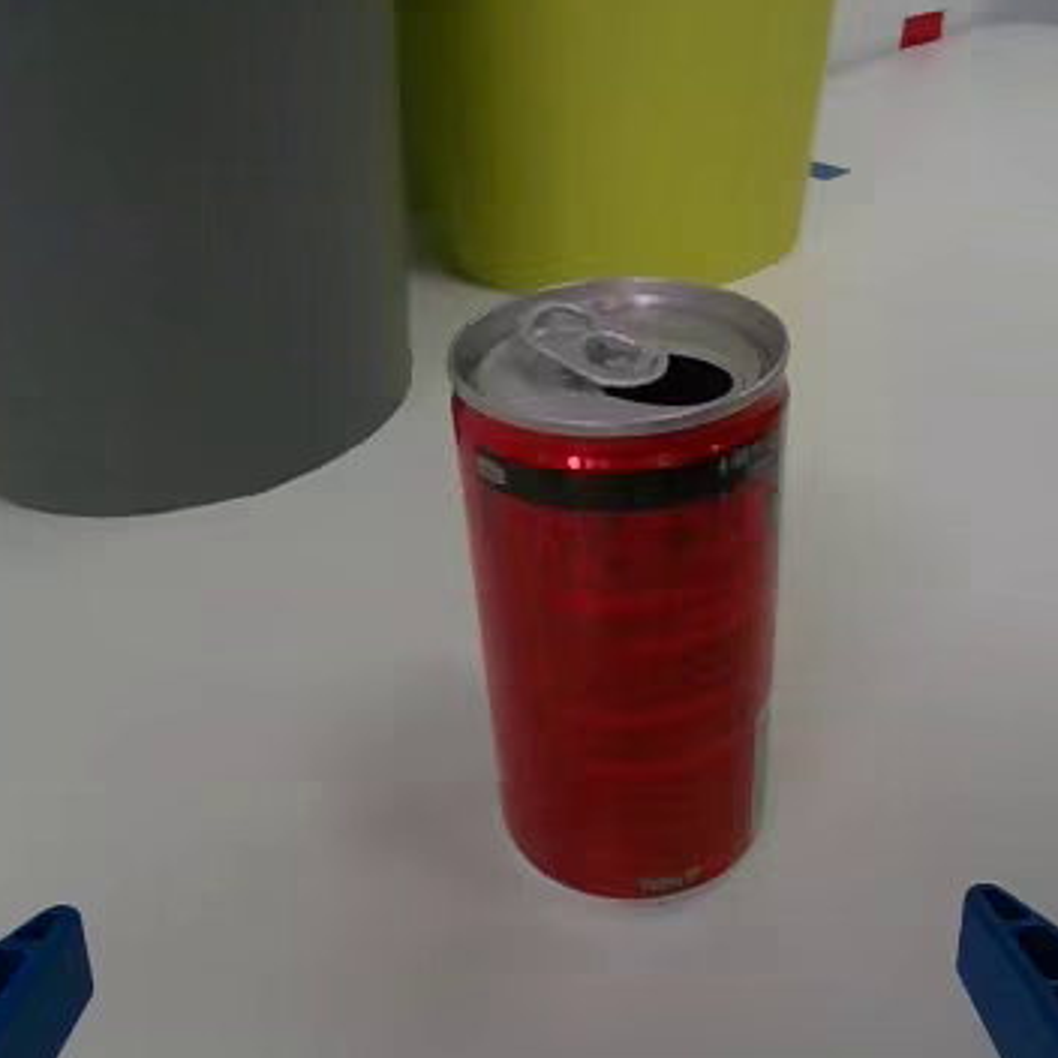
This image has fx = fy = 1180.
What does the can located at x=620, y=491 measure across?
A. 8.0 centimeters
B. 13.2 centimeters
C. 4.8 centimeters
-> C
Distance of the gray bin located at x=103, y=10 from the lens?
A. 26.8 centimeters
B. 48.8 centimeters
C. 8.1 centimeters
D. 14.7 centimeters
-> A
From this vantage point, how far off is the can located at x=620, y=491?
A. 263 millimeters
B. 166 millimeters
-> B
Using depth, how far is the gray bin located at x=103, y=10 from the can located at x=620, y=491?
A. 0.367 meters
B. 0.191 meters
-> B
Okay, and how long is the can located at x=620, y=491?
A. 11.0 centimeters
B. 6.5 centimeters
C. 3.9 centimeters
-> A
